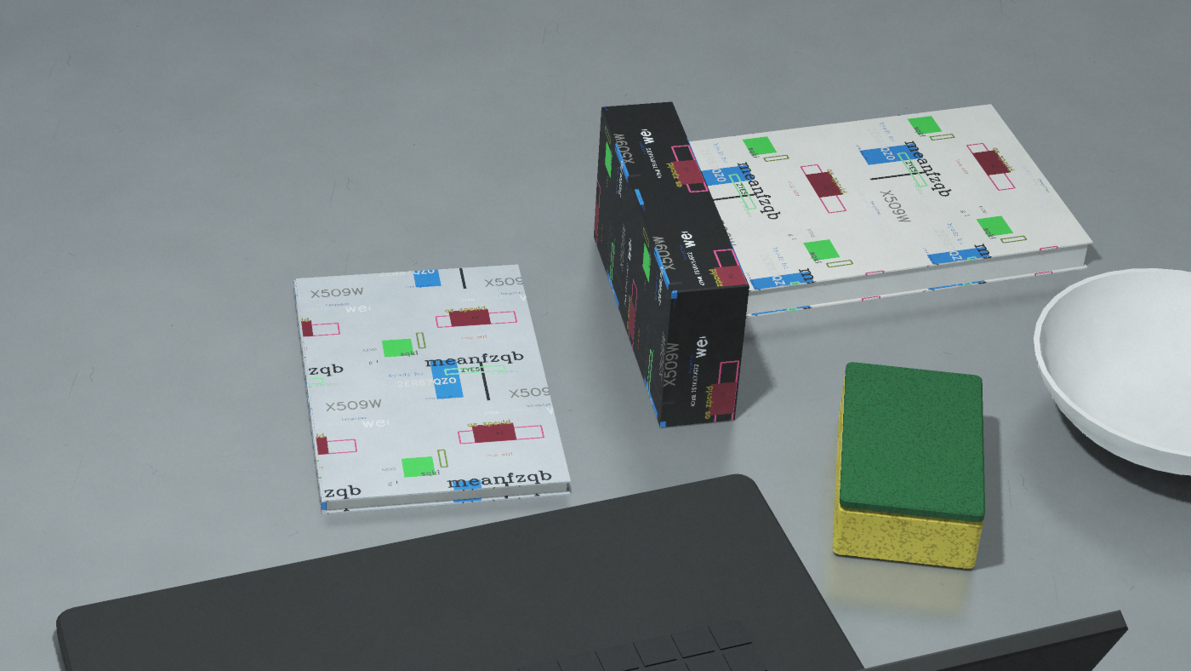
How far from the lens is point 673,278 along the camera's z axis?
1.261 metres

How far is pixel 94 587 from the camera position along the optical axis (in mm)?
1196

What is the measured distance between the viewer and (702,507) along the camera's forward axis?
1245mm

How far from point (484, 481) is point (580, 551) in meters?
0.071

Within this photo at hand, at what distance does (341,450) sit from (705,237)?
0.218 metres

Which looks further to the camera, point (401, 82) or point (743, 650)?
point (401, 82)

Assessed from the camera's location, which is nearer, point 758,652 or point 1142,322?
point 758,652

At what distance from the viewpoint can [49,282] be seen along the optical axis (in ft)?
4.532

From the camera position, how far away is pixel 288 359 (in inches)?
52.71

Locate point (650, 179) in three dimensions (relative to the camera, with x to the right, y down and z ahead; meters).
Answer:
(0.029, -0.084, 1.330)

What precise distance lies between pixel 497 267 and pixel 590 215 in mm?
86

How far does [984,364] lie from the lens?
1.366m

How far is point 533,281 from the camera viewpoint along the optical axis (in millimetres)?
1404

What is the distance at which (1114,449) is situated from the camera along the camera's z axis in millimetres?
1272

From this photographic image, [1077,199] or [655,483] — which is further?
[1077,199]

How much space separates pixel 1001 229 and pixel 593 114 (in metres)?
0.270

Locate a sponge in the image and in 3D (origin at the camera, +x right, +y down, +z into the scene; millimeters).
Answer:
(909, 466), at (157, 65, 1237)

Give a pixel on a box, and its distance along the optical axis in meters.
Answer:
(669, 265), 1.270 meters

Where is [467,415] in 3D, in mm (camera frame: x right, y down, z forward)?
(-67, 42, 1296)
